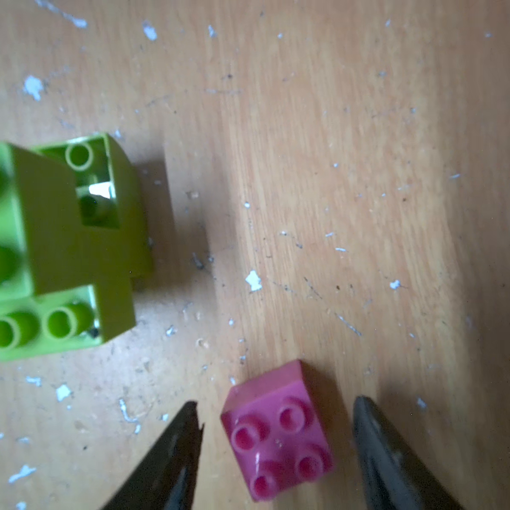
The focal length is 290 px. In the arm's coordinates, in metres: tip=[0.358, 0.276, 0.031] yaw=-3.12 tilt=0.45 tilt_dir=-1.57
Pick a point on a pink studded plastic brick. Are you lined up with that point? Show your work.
Pink studded plastic brick: pixel (272, 426)
Spot straight below the gripper: (270, 415)
Gap right in the picture ≈ 0.001 m
Gap up in the picture ≈ -0.002 m
Picture right, in the arm's axes = (cos(yaw), sin(yaw)) = (cos(-3.12), sin(-3.12)) = (-1.000, -0.022)
Picture up, in the arm's axes = (-sin(yaw), cos(yaw)) = (0.022, -1.000)
Move = gap right × picture right + gap up × picture up = 0.001 × (-1.000, -0.022) + (-0.002) × (0.022, -1.000) = (-0.001, 0.002) m
Goal = tip + move = (0.358, 0.276) + (-0.001, 0.002) = (0.357, 0.278) m
Distance to move = √((-0.001)² + 0.002²) = 0.002 m
Lined up (within 0.02 m)? 0.002 < 0.02, so yes
